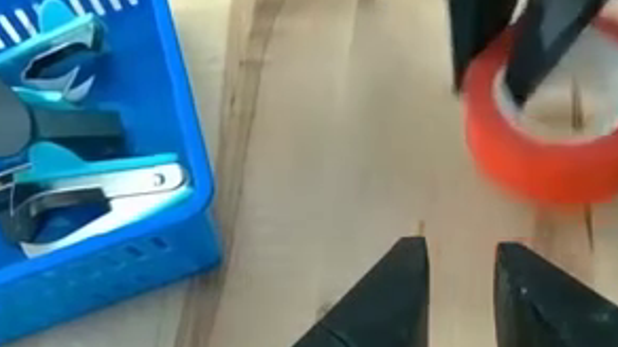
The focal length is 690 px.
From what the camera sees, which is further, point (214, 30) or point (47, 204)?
point (214, 30)

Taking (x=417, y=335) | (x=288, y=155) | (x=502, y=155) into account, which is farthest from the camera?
(x=288, y=155)

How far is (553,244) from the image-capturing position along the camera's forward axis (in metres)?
0.215

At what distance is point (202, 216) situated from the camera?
19.3 cm

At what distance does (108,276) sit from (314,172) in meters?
0.077

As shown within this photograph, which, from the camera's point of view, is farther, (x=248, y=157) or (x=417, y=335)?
(x=248, y=157)

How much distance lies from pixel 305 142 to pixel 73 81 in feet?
0.315

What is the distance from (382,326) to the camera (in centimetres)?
7.5

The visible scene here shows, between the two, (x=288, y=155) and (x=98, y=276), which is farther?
(x=288, y=155)

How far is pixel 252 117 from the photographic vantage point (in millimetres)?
263

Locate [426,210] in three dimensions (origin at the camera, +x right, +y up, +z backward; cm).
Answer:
(4.0, -1.3, -23.0)

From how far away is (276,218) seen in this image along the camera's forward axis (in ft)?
0.786

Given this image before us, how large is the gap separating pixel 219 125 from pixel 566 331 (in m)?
0.206

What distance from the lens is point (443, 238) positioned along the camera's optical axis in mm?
223

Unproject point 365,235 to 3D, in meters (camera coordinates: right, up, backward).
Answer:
(0.019, -0.021, -0.229)

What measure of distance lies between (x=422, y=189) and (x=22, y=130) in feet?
0.425

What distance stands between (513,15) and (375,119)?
0.063m

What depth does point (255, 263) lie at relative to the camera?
0.764 ft

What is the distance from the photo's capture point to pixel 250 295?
0.227 metres

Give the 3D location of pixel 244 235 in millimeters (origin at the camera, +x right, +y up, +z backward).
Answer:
(-21, -21, -239)

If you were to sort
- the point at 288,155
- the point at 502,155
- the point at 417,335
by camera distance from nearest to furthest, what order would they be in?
the point at 417,335
the point at 502,155
the point at 288,155

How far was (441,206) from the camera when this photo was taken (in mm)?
229

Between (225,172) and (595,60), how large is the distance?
0.135m
